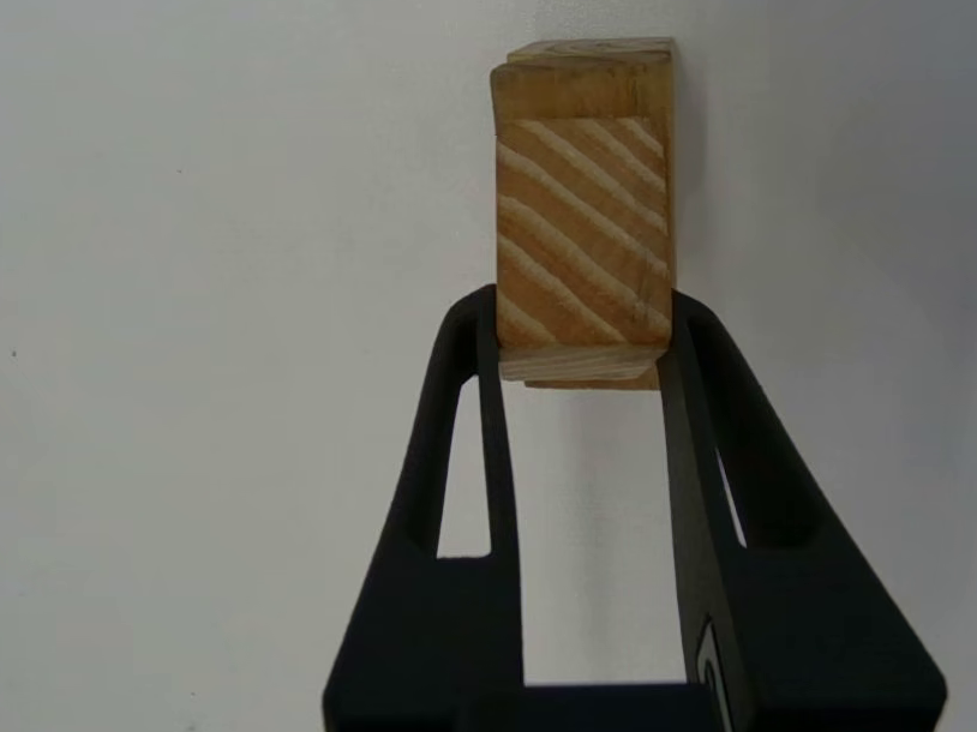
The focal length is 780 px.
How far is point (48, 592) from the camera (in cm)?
28.0
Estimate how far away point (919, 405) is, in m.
0.181
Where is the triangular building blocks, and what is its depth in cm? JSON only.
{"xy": [585, 231], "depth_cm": 10.9}
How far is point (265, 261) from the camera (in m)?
0.199
